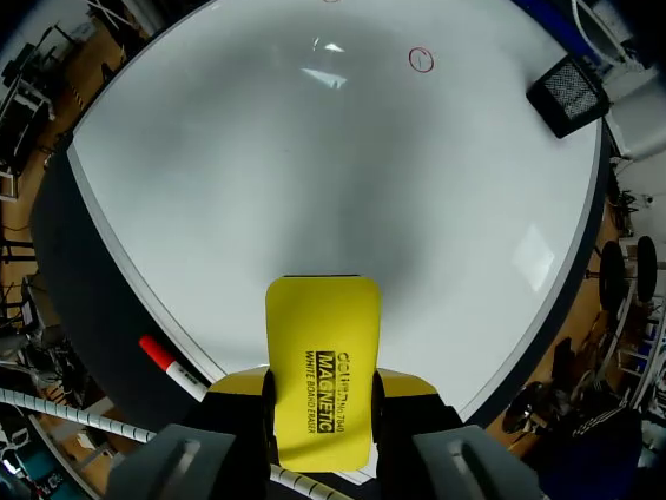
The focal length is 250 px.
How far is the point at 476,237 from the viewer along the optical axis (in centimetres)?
18.0

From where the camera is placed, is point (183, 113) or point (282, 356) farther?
point (183, 113)

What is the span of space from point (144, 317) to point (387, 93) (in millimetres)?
292

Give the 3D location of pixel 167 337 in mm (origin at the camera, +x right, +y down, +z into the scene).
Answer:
(-141, 74, 169)

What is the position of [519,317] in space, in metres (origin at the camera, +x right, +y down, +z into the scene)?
(0.176, 0.060, 0.179)

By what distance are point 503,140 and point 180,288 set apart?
32.3 cm

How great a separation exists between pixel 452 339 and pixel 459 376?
1.53 inches

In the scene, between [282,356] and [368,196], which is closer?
[282,356]

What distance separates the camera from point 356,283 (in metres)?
0.099

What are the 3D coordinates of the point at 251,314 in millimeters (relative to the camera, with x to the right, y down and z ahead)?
(-59, 46, 170)

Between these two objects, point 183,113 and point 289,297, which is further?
point 183,113

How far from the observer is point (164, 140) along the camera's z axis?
0.575ft

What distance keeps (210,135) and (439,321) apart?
24.1cm

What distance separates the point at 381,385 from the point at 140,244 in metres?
0.212

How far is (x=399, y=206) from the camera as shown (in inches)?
7.03

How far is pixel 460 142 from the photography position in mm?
184

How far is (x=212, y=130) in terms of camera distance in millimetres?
177

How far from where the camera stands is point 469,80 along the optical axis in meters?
0.190

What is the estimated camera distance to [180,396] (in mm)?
167

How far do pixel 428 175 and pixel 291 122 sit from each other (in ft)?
0.382

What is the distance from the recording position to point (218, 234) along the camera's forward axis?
173 mm
